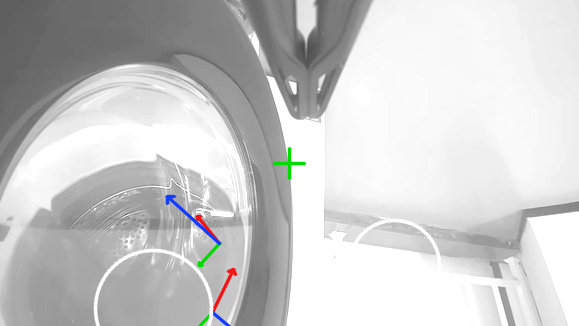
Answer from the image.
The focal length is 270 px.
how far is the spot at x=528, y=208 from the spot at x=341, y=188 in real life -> 81.8 centimeters
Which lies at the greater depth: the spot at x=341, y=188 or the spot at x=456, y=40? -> The spot at x=341, y=188
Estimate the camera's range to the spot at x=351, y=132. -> 81.2 centimeters
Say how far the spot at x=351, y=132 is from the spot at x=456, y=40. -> 35.1 centimeters
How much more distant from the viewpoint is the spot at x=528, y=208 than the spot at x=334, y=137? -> 27.4 centimeters
